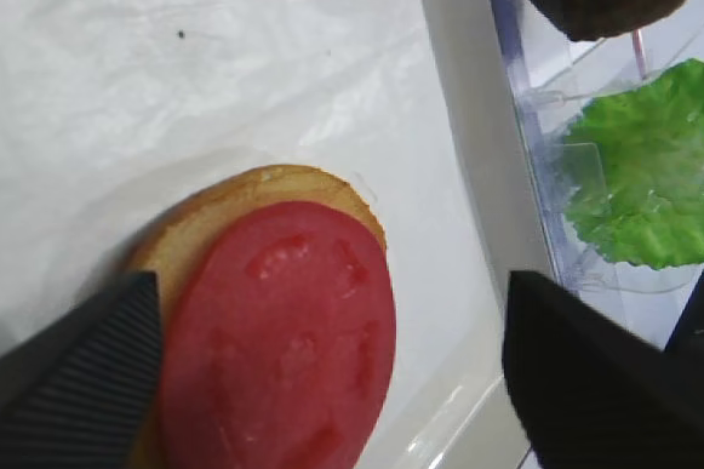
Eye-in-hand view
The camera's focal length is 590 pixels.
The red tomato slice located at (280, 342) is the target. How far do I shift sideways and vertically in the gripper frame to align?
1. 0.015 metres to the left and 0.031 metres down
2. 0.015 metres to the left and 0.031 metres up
1
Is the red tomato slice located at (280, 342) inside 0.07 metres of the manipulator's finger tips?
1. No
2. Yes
2
